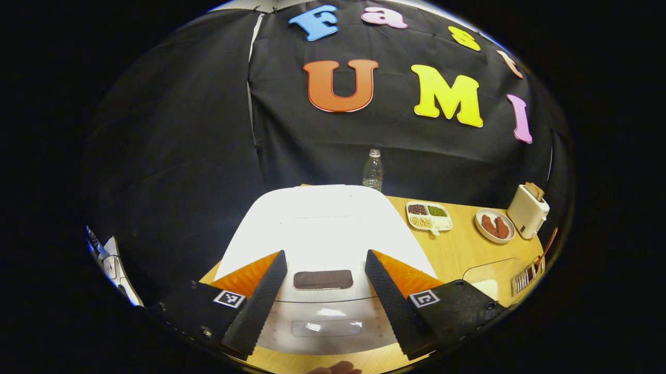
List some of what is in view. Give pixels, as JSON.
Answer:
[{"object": "closed rice cooker", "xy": [322, 229]}, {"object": "clear oblong plate", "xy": [326, 328]}, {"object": "dark oblong panel", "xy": [323, 279]}]

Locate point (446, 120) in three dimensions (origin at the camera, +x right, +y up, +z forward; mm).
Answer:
(445, 297, 497)

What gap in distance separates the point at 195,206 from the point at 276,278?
638 millimetres

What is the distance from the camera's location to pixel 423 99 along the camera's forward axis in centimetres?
49.2

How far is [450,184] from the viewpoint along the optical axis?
1.959 feet

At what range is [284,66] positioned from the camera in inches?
20.92

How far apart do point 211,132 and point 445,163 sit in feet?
3.142

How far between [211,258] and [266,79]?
3.224 feet

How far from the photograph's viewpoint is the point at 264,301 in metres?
0.078

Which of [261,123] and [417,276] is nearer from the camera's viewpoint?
[417,276]

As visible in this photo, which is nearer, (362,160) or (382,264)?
(382,264)

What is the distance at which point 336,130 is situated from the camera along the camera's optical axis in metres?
0.628

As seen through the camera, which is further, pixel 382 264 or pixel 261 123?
pixel 261 123

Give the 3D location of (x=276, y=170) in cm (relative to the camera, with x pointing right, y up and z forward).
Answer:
(-27.3, 9.4, 77.6)

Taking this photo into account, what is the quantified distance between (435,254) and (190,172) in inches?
33.23

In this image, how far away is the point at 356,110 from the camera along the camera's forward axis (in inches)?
23.01

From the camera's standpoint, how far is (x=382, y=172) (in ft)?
1.515

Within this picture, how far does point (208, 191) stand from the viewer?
54.7cm
